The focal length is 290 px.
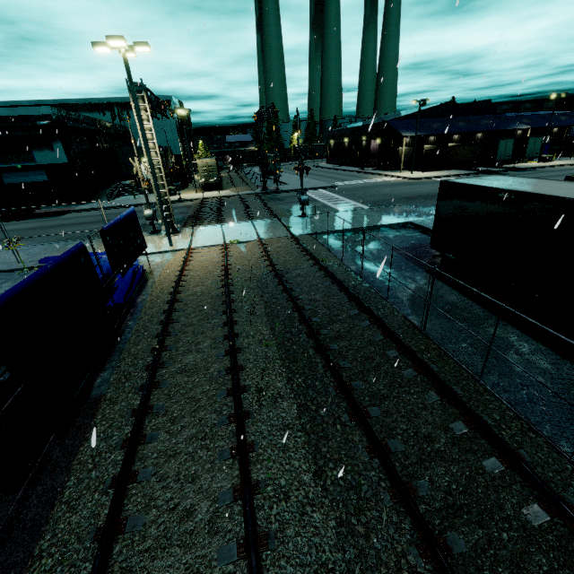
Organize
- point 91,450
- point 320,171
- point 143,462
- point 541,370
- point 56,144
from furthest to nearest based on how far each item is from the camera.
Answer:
point 320,171 > point 56,144 > point 541,370 > point 91,450 > point 143,462

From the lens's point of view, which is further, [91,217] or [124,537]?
[91,217]

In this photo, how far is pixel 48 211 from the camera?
33.4m

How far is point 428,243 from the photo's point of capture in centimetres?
1681

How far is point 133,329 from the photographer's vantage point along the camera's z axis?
971cm

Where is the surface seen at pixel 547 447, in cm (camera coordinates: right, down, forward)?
(477, 295, 525)

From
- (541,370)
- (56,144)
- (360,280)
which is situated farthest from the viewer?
(56,144)

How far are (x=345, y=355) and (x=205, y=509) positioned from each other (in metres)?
4.59

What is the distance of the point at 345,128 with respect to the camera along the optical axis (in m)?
64.8

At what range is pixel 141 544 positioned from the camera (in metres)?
4.23

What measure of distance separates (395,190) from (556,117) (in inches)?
2247

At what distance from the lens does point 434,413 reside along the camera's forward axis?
595 cm

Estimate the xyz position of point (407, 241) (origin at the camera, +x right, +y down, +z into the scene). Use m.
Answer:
(7.28, -2.73, 17.33)

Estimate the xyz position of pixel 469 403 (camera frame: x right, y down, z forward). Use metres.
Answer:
(3.88, 2.47, 6.10)

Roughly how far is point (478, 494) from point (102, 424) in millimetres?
7281

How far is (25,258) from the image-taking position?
1731 cm

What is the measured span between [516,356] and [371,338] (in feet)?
13.0

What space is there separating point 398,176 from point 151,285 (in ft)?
138

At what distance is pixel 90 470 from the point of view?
211 inches

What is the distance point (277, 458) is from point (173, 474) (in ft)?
6.14

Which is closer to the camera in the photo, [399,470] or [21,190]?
[399,470]

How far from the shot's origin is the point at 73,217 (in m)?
30.2

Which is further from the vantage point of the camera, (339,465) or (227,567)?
(339,465)
